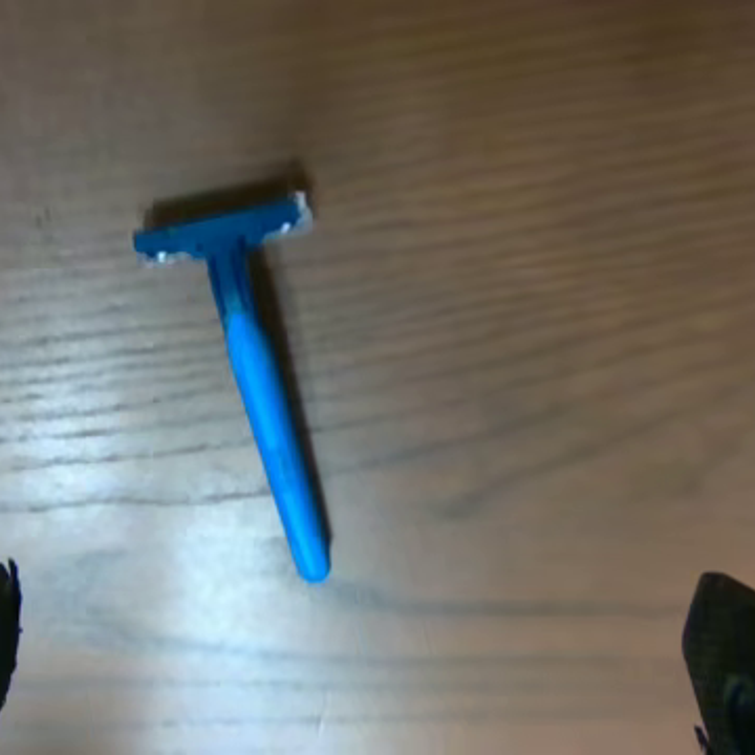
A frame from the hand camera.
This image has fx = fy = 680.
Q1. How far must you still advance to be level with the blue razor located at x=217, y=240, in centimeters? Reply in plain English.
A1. 8.9 centimeters forward.

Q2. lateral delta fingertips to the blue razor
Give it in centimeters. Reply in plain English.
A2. 3.2 centimeters to the left, approximately.

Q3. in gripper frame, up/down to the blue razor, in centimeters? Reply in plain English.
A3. Shift 3.3 centimeters up to line up.

